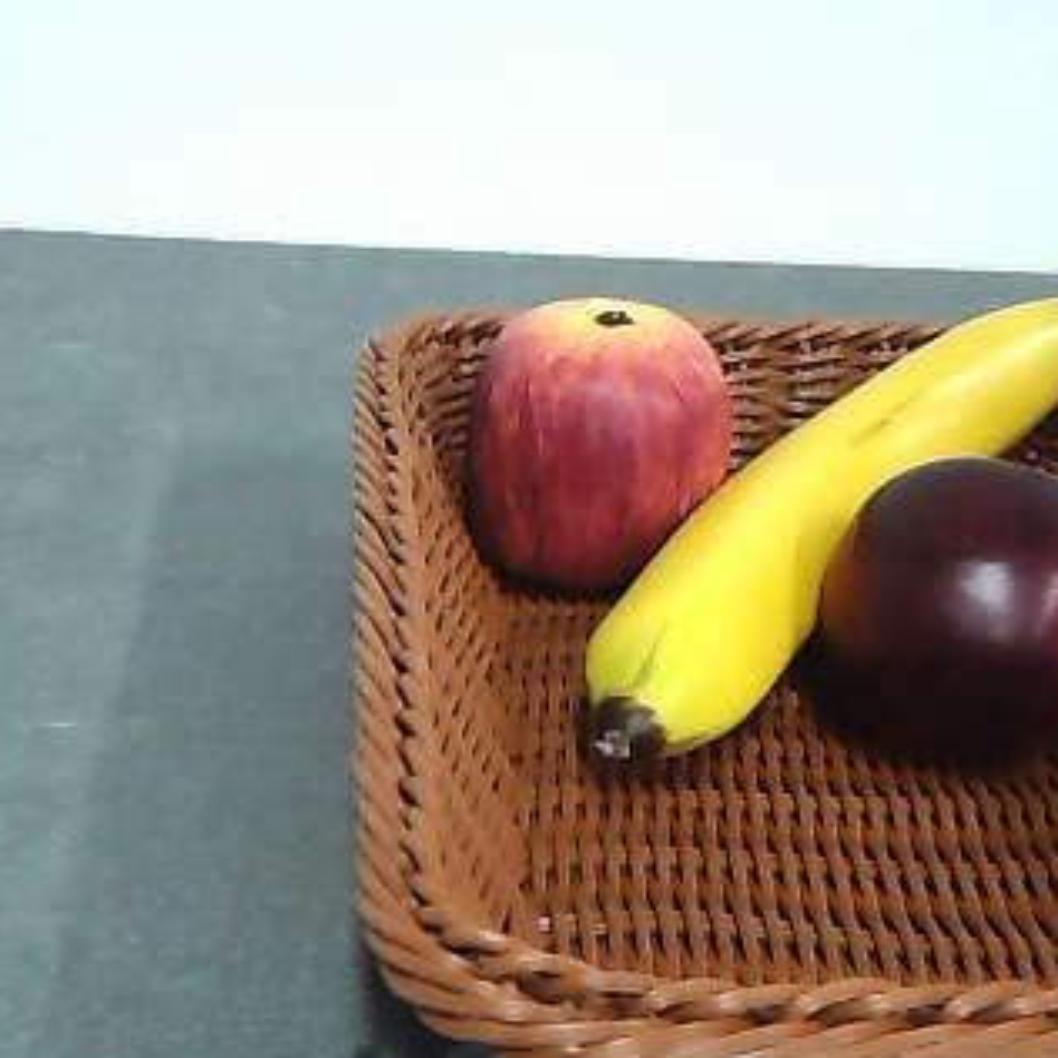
larger camera distance the wicker basket or the red apple: the red apple
width of the red apple in scene: 2.6 inches
the dark reddish-purple fruit depth (from camera): 12.5 inches
